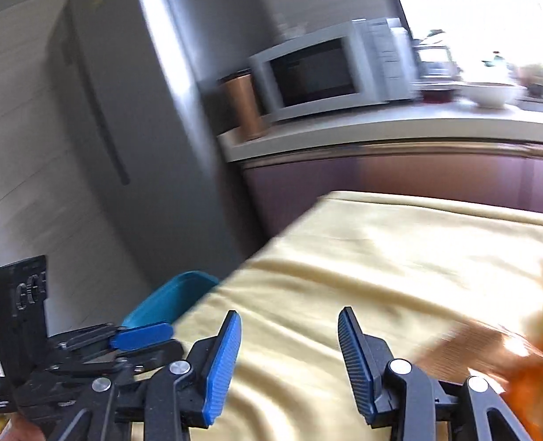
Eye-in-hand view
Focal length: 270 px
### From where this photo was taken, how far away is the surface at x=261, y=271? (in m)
0.326 m

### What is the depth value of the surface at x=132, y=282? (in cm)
143.3 cm

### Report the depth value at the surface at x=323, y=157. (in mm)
614 mm

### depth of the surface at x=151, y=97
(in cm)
66.6 cm

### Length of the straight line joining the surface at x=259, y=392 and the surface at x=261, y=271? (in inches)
6.4 in

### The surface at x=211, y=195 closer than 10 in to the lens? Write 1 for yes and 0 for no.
0

